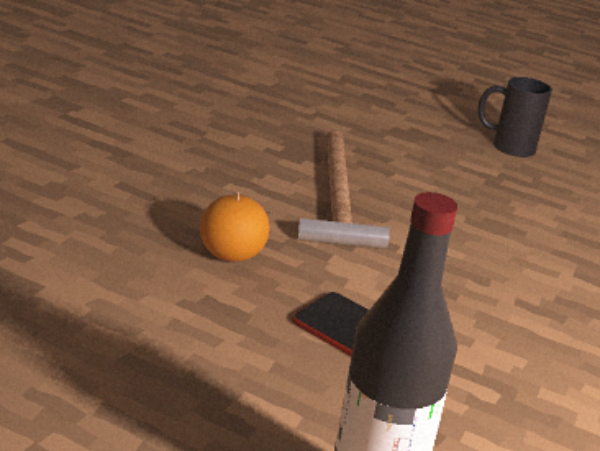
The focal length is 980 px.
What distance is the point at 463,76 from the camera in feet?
5.808

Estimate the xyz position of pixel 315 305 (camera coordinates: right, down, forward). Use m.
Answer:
(0.017, 0.087, 1.062)

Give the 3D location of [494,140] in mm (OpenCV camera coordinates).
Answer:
(304, -133, 1519)

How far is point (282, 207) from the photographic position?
1.261 m

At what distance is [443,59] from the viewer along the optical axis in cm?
183.4

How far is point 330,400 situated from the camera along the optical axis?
3.084 ft

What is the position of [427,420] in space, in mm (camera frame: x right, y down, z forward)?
(94, 145, 723)

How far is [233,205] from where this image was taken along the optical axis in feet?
3.612

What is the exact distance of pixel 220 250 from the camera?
110.1cm

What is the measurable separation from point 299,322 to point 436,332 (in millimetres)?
356

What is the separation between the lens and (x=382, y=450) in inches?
28.72

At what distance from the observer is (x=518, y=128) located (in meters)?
1.468

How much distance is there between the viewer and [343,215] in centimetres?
120.9

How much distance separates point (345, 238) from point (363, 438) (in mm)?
472
